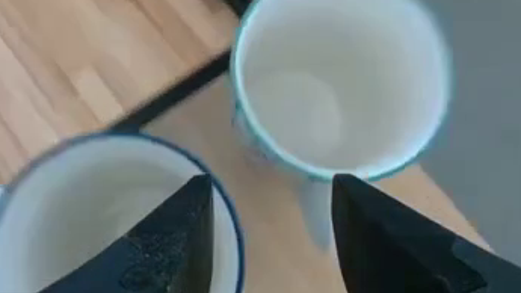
Quick one: fingertip distance to the cup @ 334,111?
about 17.4 cm
